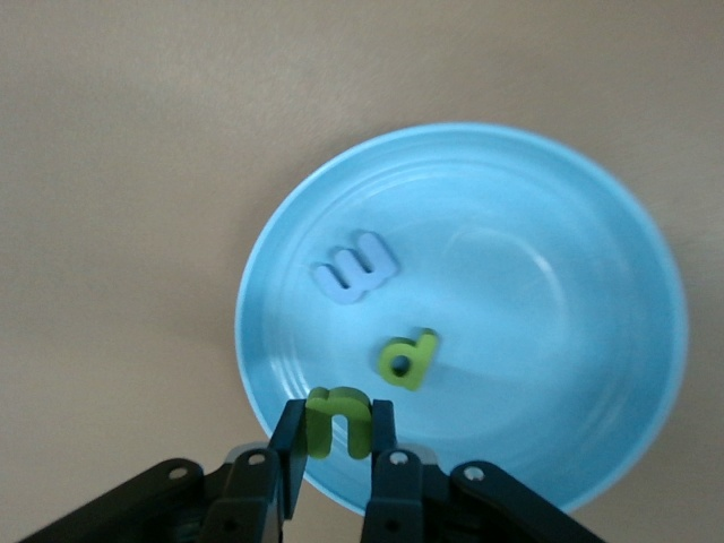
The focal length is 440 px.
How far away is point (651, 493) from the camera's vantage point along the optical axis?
0.232 m

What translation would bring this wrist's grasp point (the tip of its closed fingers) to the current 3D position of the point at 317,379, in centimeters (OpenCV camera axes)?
(-1.5, -0.8, 6.8)

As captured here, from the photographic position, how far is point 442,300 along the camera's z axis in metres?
0.217

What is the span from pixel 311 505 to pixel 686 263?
239 mm

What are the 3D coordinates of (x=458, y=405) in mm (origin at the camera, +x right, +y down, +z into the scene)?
(49, 67, 228)

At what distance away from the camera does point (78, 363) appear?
0.257 metres

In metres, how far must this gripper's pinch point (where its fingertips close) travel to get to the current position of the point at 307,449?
0.013

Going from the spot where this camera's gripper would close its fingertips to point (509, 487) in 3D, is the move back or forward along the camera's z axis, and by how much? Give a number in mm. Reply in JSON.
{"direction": "back", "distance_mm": 59}

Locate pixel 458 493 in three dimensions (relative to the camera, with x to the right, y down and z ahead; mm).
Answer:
(23, 53, 107)

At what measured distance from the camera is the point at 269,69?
207 mm

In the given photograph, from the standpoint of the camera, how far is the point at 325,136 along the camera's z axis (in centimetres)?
21.1

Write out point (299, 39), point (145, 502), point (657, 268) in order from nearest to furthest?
1. point (145, 502)
2. point (657, 268)
3. point (299, 39)

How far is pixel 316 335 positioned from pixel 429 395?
0.219 ft

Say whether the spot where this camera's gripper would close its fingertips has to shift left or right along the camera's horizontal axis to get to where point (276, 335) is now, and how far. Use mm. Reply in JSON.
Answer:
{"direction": "left", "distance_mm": 35}

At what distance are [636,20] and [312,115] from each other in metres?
0.146

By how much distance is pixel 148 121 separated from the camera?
0.719 ft

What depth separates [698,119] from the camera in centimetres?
19.0

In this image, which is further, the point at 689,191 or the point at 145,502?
the point at 689,191

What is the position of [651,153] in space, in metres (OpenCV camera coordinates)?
(0.128, -0.055, 0.195)

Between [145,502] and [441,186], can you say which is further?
[441,186]

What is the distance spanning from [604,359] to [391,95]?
6.32 inches

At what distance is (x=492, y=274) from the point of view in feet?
0.693

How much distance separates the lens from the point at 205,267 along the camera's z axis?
23.3cm

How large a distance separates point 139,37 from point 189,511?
0.213m

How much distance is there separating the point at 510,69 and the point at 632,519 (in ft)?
0.797

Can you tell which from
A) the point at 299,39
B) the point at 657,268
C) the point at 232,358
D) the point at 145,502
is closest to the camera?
the point at 145,502
